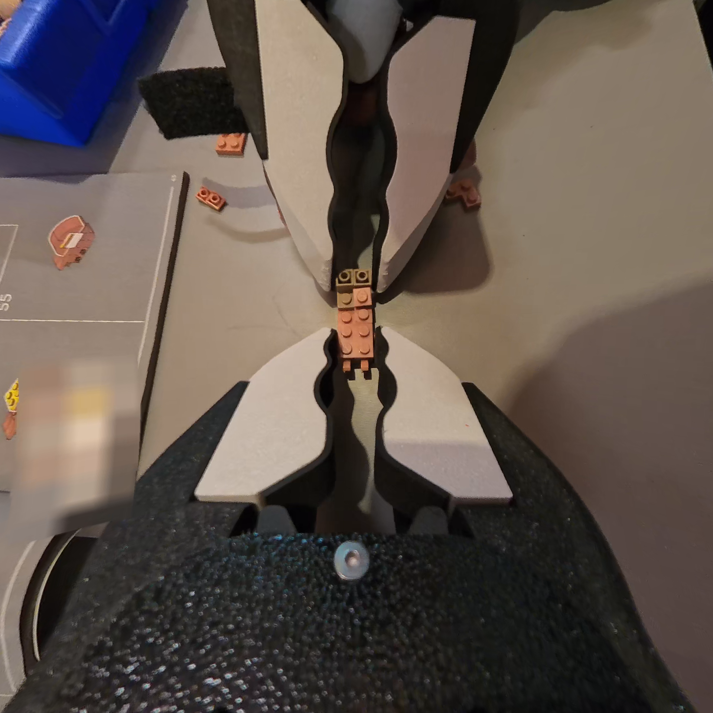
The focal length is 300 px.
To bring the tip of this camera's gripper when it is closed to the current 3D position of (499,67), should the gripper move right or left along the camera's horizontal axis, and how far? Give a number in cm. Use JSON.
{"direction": "right", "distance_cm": 4.7}

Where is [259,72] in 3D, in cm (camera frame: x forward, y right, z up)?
(9.5, -3.1, 9.0)

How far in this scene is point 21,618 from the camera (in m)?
0.10

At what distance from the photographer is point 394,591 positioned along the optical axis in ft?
0.15

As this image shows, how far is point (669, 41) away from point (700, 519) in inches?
9.96

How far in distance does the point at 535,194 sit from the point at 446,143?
0.08 meters

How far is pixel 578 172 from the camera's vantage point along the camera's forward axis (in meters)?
0.16

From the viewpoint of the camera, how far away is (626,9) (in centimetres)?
17.7

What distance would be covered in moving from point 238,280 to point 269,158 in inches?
2.78

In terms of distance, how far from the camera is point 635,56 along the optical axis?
17.0 centimetres

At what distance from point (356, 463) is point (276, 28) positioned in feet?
0.51

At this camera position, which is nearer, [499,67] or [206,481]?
[206,481]

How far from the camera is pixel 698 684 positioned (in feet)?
0.36

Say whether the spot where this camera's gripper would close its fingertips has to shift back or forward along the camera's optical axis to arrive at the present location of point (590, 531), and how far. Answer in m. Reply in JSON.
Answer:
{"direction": "back", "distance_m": 0.086}

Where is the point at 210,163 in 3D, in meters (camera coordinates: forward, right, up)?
(0.180, -0.088, 0.116)

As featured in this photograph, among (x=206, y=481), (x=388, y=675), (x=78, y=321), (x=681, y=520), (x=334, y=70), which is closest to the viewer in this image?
(x=388, y=675)

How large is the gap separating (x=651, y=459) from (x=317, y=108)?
18.8 centimetres

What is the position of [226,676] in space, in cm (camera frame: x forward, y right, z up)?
(3.8, -1.7, -4.1)

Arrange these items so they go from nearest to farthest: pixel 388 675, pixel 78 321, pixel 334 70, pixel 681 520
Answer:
pixel 388 675 < pixel 334 70 < pixel 681 520 < pixel 78 321

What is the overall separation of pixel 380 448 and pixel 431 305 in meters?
0.10

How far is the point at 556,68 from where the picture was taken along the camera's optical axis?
173mm

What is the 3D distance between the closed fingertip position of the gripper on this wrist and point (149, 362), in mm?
106

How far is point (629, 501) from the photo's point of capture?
0.12m

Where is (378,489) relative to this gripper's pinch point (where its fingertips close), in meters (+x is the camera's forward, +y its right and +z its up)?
(-0.067, 0.006, -0.045)

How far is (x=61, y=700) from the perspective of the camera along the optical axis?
3.6 centimetres

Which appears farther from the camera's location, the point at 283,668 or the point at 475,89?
the point at 475,89
